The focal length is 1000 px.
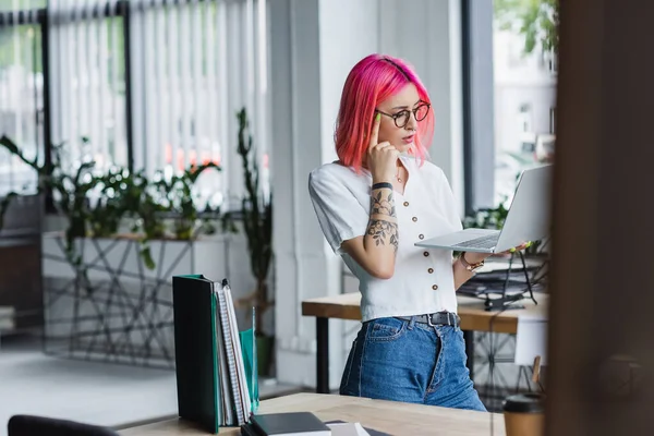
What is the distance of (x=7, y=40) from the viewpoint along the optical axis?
8312 mm

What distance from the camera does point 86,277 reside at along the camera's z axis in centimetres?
695

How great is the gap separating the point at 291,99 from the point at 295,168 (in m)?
0.41

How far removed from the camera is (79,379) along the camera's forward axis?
6.27 metres

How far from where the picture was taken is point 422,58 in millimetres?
5992

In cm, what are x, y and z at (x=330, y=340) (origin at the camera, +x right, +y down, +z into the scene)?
(2, 71, 578)

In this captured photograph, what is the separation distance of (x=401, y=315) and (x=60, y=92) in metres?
6.48

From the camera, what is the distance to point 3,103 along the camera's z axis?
27.1 ft

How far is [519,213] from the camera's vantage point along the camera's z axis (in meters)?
2.12

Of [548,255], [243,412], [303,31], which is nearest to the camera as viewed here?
[548,255]

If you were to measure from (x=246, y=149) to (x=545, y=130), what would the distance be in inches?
233

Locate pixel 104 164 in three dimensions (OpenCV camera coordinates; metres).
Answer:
(-1.73, -0.42, 7.76)

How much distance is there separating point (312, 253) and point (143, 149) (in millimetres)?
2132

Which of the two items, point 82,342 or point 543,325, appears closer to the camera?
point 543,325

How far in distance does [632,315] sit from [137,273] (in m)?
6.57

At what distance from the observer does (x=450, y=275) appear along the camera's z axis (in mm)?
2152

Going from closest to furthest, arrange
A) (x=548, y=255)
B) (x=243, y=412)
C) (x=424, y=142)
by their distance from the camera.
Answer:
(x=548, y=255)
(x=243, y=412)
(x=424, y=142)

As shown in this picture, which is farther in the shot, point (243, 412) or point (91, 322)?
point (91, 322)

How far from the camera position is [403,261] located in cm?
210

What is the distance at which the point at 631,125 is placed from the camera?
36 centimetres

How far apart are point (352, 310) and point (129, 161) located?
14.8 feet

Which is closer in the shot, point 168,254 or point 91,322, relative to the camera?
point 168,254

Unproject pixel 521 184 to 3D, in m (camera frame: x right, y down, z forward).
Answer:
(0.44, -0.07, 2.24)
